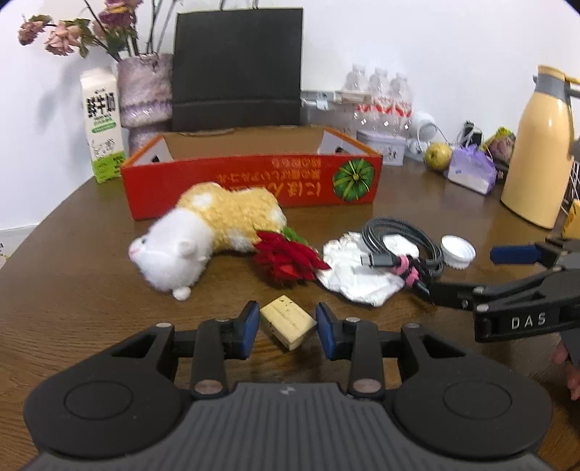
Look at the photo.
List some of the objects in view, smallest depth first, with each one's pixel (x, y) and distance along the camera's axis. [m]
1. red rose: [285, 259]; 0.190 m
2. crumpled white tissue: [359, 283]; 0.202 m
3. plush toy: [208, 219]; 0.218 m
4. white bottle cap: [458, 253]; 0.237 m
5. black braided cable: [373, 232]; 0.254 m
6. red cardboard box: [301, 166]; 0.308 m
7. milk carton: [100, 101]; 0.363 m
8. black paper bag: [241, 68]; 0.432 m
9. purple tissue pack: [469, 167]; 0.455 m
10. plastic water bottle: [356, 80]; 0.553 m
11. plastic water bottle: [402, 113]; 0.576 m
12. plastic water bottle: [381, 91]; 0.579 m

